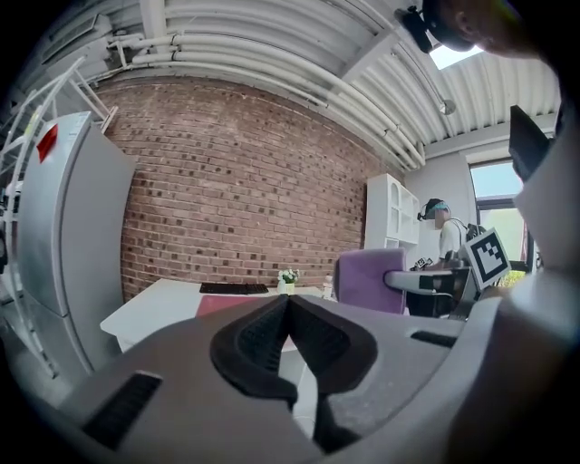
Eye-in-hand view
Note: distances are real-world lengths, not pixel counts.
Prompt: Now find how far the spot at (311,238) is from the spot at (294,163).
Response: around 67.4cm

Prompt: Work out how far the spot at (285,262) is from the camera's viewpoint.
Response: around 108.5cm

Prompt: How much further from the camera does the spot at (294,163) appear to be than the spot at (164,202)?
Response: around 38.7cm

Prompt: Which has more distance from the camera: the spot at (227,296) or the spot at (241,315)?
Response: the spot at (227,296)

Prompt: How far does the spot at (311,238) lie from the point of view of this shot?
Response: around 118.2cm

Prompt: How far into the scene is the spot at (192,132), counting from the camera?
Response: around 77.7cm

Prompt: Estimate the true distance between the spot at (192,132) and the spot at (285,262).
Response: around 125.7cm

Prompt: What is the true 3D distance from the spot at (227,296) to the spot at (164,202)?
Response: around 75.8cm

